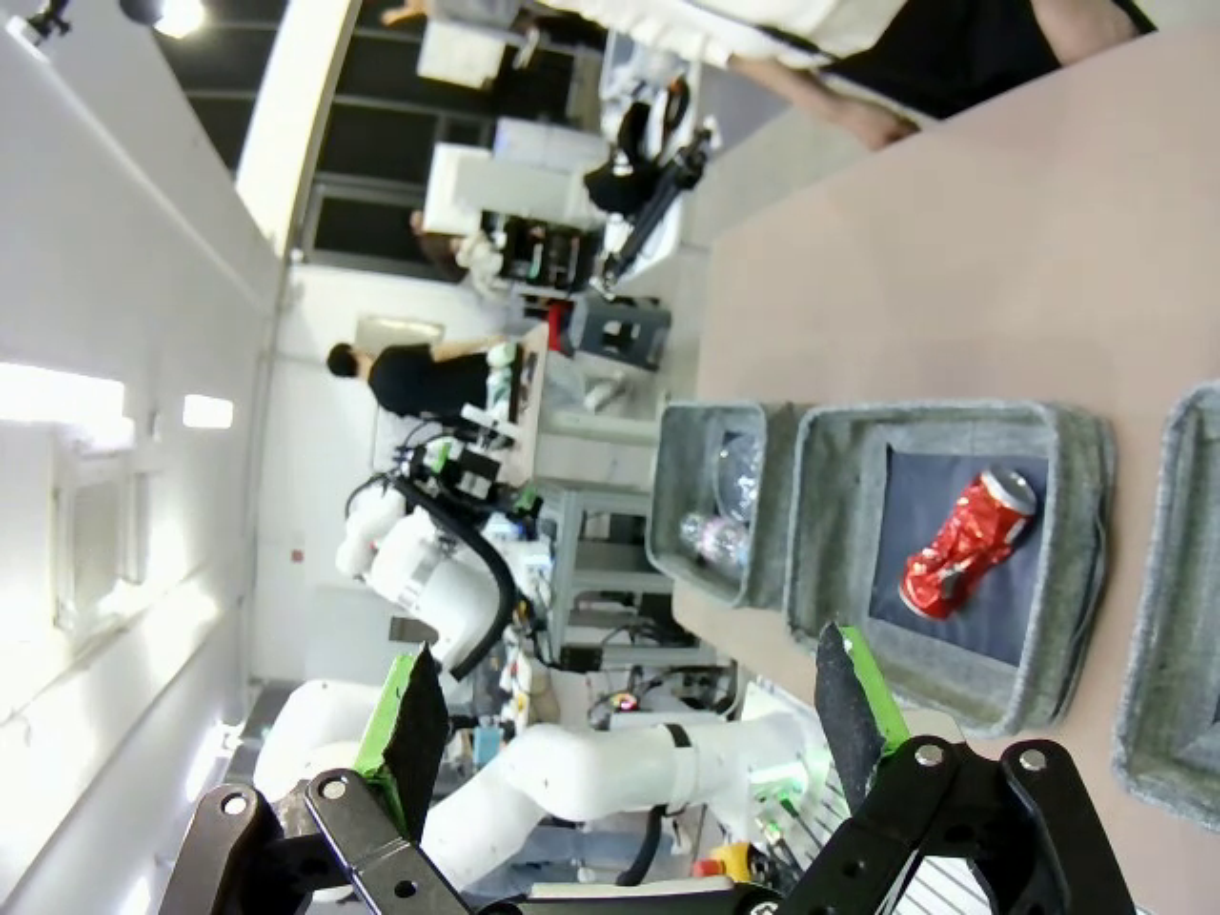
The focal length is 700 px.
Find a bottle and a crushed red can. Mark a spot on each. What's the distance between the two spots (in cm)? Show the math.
Bottle: pixel (717, 538), depth ~ 83.7 cm
Crushed red can: pixel (997, 506), depth ~ 43.7 cm
Gap across the image ~ 15.1 cm
Depth gap = 83.7 - 43.7 = 40.0 cm
Straight-line distance = sqrt(gap across the image**2 + depth gap**2) = sqrt(15.1**2 + 40.0**2) = 42.8 cm
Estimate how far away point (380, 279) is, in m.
5.41
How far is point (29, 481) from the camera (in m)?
1.83
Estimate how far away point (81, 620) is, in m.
2.21
